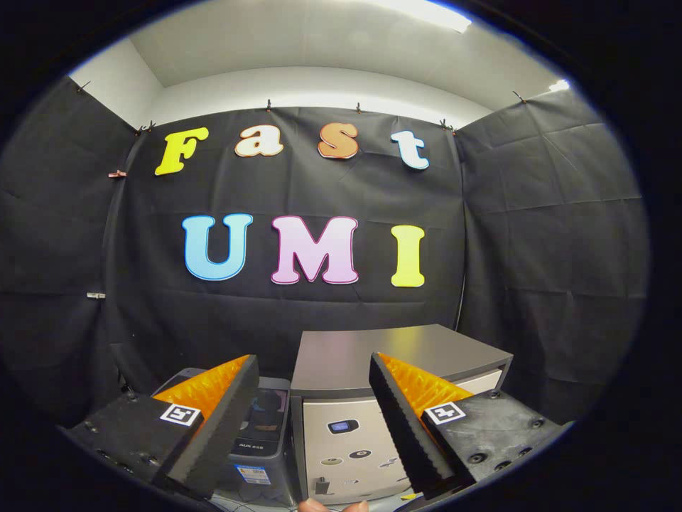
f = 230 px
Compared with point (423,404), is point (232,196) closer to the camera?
no
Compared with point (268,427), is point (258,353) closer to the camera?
no
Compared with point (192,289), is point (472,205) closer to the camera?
no
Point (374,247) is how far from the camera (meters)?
0.977 m
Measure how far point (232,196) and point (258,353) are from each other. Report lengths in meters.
0.771 m
